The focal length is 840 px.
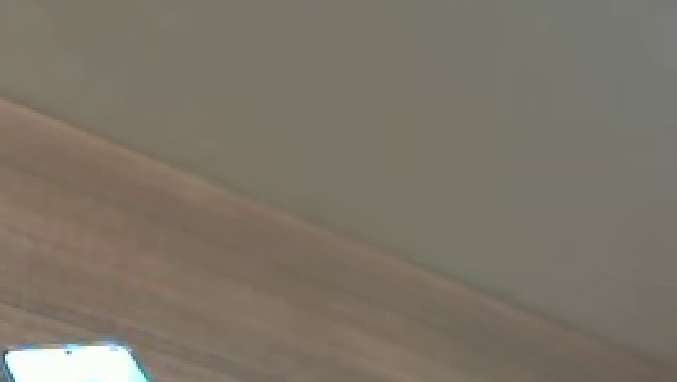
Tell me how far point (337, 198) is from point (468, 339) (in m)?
0.142

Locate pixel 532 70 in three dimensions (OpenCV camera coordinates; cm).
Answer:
(13.4, -8.5, 63.9)

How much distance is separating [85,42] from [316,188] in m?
0.207

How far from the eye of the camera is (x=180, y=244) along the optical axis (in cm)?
52.7

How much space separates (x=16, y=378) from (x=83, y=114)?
290 millimetres

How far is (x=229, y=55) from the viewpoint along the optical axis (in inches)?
23.32

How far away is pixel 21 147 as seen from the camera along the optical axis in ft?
1.740

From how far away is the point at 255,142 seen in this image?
62.5cm

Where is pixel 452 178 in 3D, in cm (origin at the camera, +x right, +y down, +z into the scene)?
(8.3, -0.9, 66.8)

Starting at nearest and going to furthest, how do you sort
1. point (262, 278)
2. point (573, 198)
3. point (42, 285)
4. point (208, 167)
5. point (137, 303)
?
point (42, 285), point (137, 303), point (262, 278), point (208, 167), point (573, 198)

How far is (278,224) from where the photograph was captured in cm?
63.1

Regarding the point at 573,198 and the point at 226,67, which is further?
the point at 573,198

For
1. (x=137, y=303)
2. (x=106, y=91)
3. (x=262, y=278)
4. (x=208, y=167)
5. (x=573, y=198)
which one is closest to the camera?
(x=137, y=303)

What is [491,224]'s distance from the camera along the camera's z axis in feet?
2.273

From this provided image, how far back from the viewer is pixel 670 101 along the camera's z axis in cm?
66.9

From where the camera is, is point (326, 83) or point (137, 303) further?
point (326, 83)

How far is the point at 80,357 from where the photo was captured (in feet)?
1.221

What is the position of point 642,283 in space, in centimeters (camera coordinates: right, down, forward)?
(24.4, 7.7, 74.3)

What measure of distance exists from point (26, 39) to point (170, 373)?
284mm

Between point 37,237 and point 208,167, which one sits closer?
point 37,237

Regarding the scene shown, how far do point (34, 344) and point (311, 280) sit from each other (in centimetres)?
24.0

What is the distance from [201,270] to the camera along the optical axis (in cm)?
51.4

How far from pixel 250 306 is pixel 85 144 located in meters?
0.180
